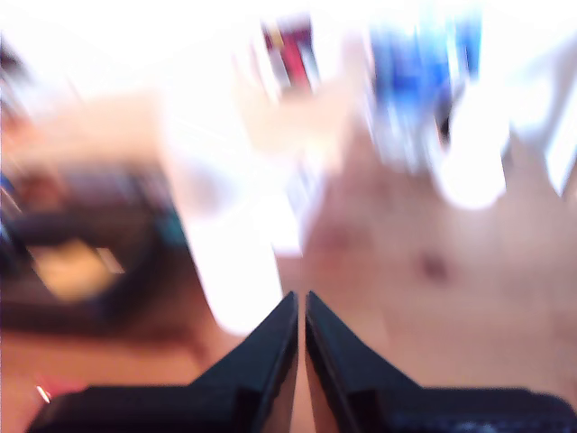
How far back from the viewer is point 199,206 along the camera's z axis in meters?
0.316

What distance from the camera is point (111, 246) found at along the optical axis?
498 mm

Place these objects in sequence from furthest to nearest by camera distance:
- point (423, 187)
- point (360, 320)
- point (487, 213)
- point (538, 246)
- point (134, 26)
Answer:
1. point (134, 26)
2. point (423, 187)
3. point (487, 213)
4. point (538, 246)
5. point (360, 320)

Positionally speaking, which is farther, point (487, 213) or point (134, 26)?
point (134, 26)

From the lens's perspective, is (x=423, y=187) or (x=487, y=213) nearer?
(x=487, y=213)

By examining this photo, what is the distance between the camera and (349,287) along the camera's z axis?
1.302 feet

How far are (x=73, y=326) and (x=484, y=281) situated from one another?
393mm

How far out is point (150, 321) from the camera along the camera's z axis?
1.281 feet

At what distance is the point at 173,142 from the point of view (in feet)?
0.964

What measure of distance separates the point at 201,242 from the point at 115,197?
0.195 meters

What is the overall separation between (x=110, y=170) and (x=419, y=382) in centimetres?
40.8

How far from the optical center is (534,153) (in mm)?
577

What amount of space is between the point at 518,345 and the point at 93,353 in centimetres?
35.7

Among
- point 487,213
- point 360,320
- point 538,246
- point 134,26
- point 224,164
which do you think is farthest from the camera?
point 134,26

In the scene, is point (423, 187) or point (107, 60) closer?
point (423, 187)

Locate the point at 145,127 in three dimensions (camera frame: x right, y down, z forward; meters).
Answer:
(-0.155, -0.093, 0.431)

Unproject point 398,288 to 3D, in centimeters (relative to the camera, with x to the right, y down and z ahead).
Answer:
(10.0, 6.8, 38.9)

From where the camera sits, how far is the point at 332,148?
358 mm

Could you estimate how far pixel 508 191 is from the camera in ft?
1.660

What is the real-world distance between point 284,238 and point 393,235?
0.403ft

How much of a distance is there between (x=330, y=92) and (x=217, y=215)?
22.3 cm

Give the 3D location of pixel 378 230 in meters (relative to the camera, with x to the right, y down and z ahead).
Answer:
(0.097, 0.016, 0.470)

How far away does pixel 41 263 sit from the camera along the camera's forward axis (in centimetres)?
49.4
